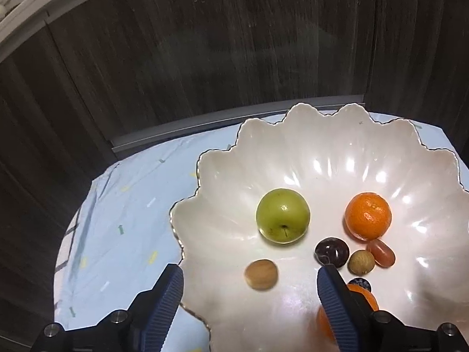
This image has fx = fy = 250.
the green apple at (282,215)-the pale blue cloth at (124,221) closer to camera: green apple
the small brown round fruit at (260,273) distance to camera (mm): 199
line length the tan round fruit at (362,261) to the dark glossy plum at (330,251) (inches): 1.2
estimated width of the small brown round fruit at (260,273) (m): 0.029
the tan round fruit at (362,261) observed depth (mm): 193
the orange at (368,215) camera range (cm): 20.2
